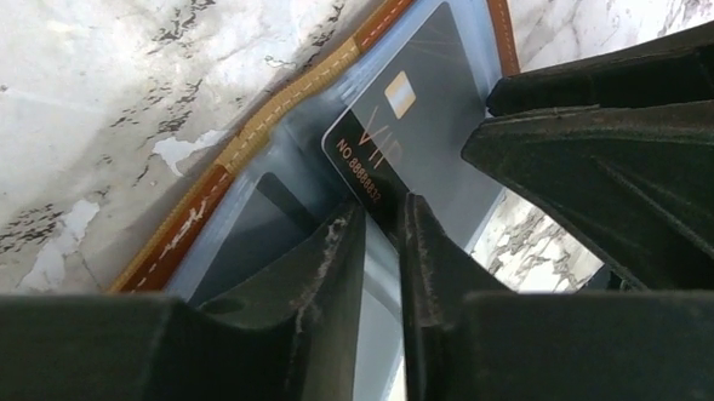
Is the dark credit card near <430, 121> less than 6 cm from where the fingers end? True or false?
true
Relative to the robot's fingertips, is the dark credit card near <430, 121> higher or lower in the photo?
higher
